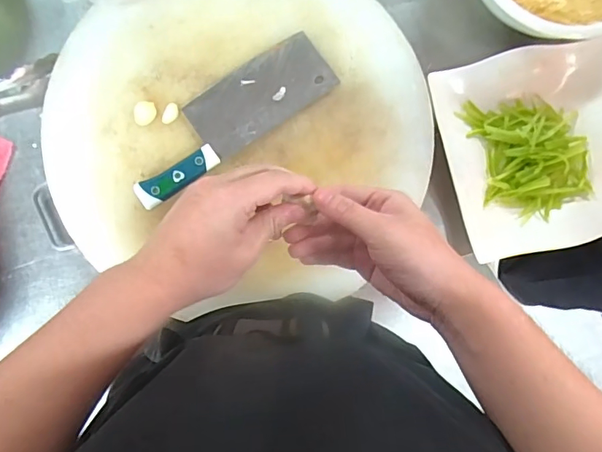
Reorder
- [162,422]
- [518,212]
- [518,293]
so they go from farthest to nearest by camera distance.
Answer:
[518,293] > [518,212] > [162,422]

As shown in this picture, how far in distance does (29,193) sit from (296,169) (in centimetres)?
33.2

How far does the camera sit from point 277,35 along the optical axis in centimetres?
57.6

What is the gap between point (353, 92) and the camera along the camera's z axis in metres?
0.587

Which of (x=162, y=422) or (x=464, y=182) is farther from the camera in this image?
(x=464, y=182)

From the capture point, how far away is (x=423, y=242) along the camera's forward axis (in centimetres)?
35.0

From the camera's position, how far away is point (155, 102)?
1.818 ft

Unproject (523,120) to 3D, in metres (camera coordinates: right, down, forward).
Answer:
(0.277, -0.132, 0.618)

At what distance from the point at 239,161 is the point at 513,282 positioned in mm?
1073

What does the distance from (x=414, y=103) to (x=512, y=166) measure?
0.146 m

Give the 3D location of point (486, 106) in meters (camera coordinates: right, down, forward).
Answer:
(0.239, -0.155, 0.636)

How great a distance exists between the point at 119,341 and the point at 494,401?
0.257m

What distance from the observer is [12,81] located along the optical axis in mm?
550

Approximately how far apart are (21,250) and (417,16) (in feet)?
1.943

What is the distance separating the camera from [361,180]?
58.6 cm

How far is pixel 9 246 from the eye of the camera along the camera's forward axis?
0.560 m

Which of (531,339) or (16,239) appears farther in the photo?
(16,239)

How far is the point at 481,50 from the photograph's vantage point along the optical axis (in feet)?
2.149

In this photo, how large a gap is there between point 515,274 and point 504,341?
3.726 ft

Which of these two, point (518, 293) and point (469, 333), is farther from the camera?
point (518, 293)

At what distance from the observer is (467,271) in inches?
13.87

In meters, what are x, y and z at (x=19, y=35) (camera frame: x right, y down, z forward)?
(-0.383, -0.260, 0.616)

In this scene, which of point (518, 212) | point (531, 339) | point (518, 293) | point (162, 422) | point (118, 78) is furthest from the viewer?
point (518, 293)
